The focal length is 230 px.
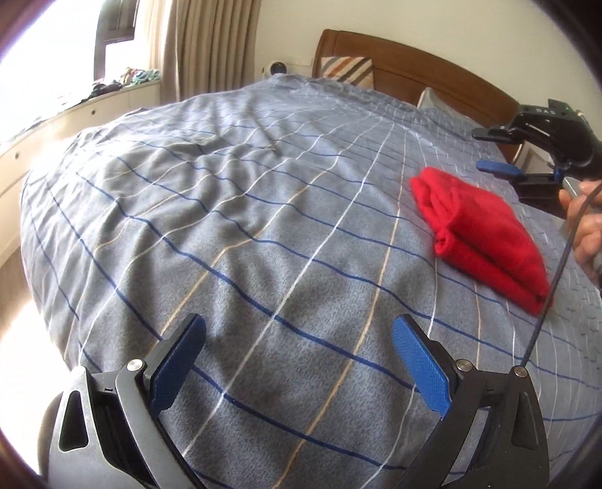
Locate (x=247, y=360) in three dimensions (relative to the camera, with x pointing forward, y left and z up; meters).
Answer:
(0.107, 0.026, -0.056)

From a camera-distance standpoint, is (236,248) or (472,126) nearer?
(236,248)

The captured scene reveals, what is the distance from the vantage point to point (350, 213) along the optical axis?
8.38 inches

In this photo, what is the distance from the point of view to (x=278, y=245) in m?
0.164

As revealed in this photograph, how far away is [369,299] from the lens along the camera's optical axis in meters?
0.137

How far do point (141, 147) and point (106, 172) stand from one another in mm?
72

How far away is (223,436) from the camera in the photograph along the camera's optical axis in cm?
8.3

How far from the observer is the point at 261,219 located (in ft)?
0.626

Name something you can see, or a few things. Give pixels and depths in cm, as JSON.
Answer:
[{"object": "grey checked bed", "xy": [241, 211], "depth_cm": 19.5}]

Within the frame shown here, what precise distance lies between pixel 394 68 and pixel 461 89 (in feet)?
1.734

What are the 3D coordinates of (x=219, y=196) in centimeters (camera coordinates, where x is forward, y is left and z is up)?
(20.5, 7.4, 5.0)

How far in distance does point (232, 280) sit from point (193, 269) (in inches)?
1.04

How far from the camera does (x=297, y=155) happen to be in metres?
0.304

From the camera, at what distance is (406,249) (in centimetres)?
18.3

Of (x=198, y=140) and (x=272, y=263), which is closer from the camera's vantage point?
(x=272, y=263)

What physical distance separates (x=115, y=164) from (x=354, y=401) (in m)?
0.337

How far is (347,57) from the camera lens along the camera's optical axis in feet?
4.182
